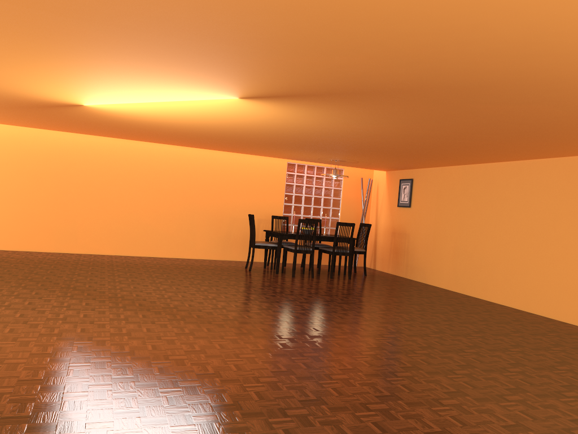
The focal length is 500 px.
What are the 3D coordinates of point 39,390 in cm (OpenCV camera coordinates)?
(-113, 78, 227)

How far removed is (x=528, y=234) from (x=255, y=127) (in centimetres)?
330

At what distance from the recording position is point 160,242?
307 inches

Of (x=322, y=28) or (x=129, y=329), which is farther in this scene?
(x=129, y=329)

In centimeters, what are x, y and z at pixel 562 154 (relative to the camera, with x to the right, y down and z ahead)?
(281, -64, 514)

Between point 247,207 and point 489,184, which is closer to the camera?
point 489,184

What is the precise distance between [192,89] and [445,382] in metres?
2.56

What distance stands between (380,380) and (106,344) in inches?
64.6

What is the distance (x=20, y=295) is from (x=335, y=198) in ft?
18.5

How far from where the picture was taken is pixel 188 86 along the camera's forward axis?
3532 millimetres

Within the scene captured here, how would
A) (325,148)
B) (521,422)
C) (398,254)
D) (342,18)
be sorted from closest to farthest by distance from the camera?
1. (342,18)
2. (521,422)
3. (325,148)
4. (398,254)

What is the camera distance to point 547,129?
12.9ft

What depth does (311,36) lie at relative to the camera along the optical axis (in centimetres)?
231

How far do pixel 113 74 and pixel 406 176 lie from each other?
561 centimetres

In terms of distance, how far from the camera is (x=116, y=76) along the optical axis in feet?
11.2

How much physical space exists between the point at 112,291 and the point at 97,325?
1.33 meters

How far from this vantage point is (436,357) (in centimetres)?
339

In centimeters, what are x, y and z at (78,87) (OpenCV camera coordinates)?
(-164, -100, 389)

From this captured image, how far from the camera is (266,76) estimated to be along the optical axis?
3.07 meters

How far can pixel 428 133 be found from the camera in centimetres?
459

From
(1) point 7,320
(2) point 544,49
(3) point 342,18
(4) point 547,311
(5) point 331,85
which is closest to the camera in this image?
(3) point 342,18

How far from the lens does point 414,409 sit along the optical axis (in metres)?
2.42
